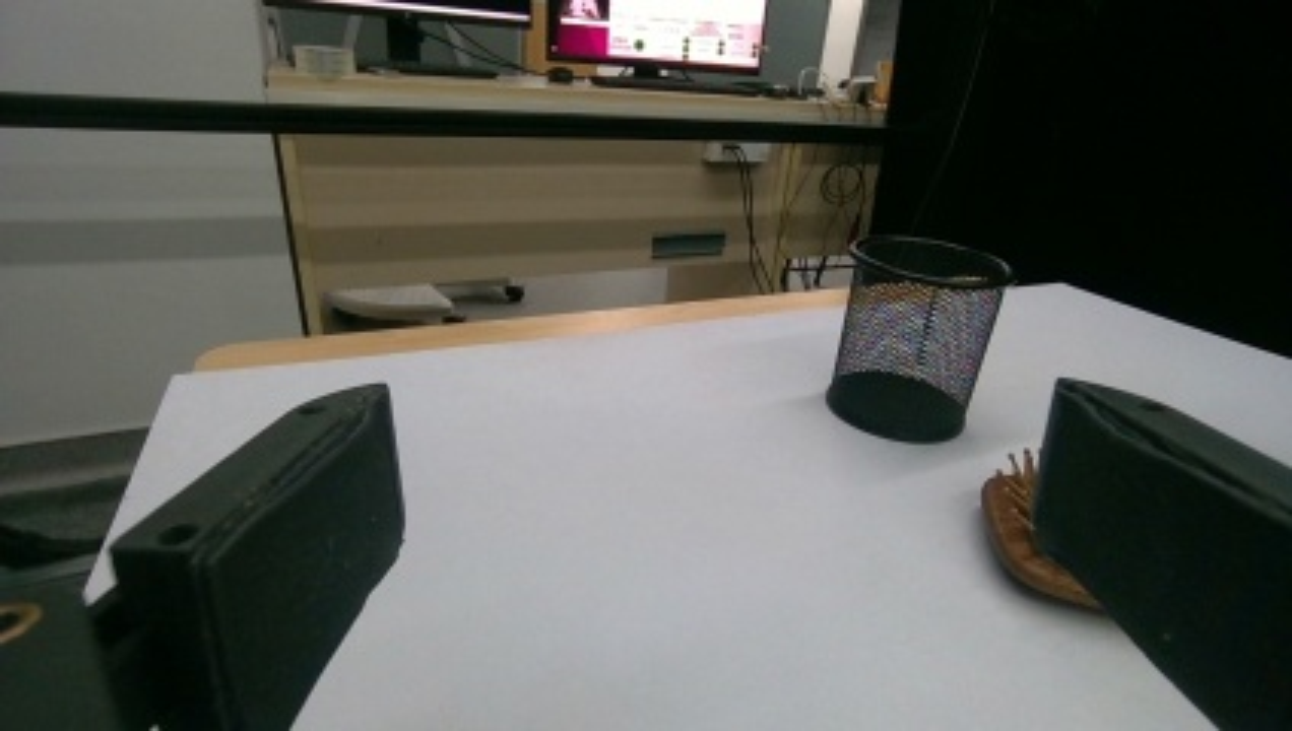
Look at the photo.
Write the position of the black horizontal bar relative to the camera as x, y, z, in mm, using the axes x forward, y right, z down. [855, -734, -327]
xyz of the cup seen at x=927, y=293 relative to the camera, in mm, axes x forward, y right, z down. [339, 144, -37]
